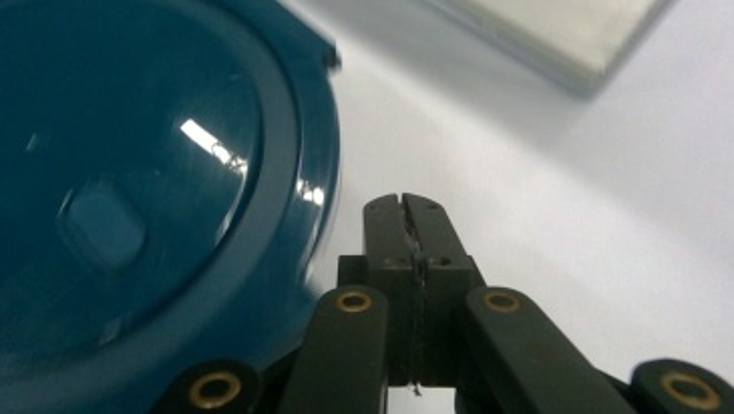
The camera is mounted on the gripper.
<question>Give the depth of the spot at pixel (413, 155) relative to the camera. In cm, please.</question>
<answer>~19.4 cm</answer>
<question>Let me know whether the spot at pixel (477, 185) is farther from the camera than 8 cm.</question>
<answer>yes</answer>
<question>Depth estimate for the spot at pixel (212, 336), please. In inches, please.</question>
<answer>~3.6 in</answer>
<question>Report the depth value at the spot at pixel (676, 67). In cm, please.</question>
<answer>~21.8 cm</answer>
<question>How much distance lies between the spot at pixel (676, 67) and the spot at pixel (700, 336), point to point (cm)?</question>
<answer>~13.3 cm</answer>
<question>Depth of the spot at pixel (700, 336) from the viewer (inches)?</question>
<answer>~6.5 in</answer>
